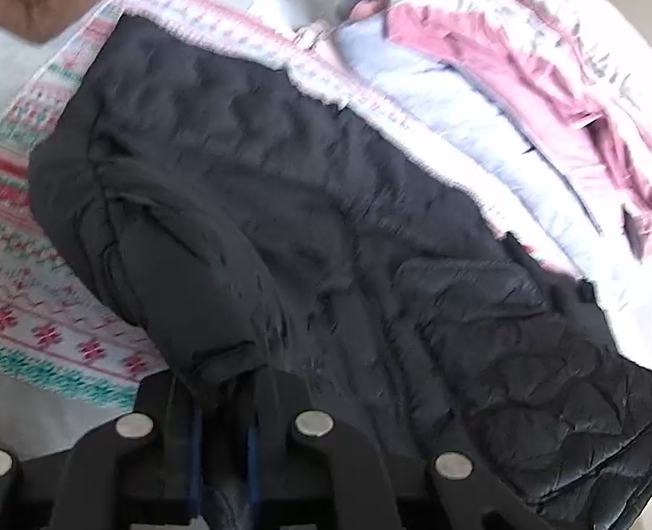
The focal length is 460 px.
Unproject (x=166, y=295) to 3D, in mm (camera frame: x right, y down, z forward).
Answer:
(-41, 8, 112)

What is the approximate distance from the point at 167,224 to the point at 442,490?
0.097 metres

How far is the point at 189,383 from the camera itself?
0.326 feet

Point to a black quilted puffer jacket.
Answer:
[388,230]

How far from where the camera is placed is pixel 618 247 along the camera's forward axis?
2.672 feet

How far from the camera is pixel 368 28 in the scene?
71.0cm

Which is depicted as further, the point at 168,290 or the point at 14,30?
the point at 14,30

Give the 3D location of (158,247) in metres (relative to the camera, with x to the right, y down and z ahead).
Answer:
(-0.046, -0.004, 0.119)

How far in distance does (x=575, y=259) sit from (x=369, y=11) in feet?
2.068

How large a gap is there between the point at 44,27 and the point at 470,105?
688 millimetres

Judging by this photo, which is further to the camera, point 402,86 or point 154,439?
point 402,86

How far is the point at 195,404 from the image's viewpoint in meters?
0.093

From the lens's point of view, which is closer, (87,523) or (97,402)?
(87,523)

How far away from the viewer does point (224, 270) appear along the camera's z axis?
0.400 ft

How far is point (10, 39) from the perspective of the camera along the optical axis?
1.019ft

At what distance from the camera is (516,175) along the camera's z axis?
0.804 meters

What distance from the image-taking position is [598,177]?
759 mm

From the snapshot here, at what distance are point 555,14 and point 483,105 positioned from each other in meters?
0.239
